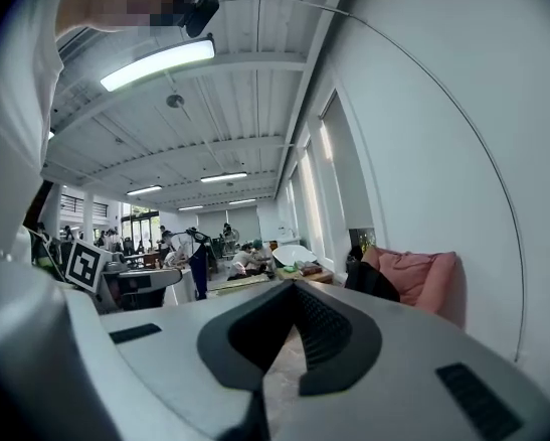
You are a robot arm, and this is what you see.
The distance from the surface at (x=234, y=93) to the surface at (x=172, y=107) is 85 centimetres.
Checking the surface at (x=172, y=107) against the backpack located at (x=369, y=280), the farther from the camera turns out to be the surface at (x=172, y=107).
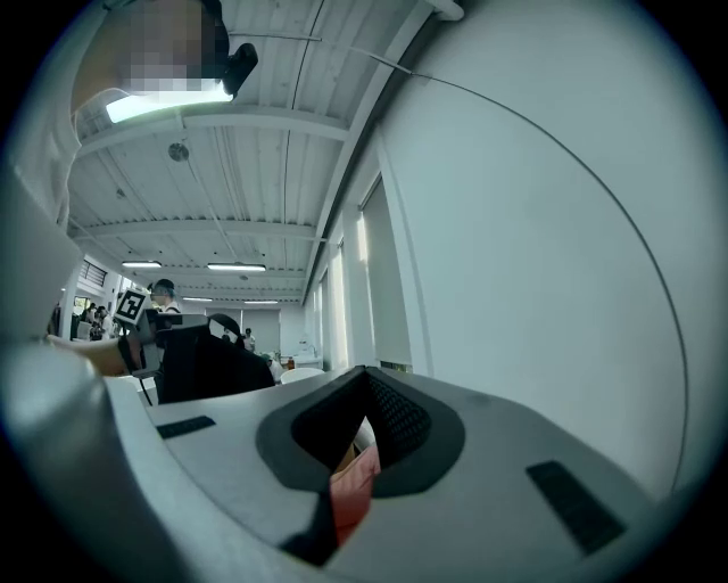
The distance from the surface at (x=342, y=313) to the surface at (x=400, y=190) is 192 centimetres.
Checking the surface at (x=259, y=194) against the surface at (x=400, y=190), the farther from the camera turns out to be the surface at (x=259, y=194).
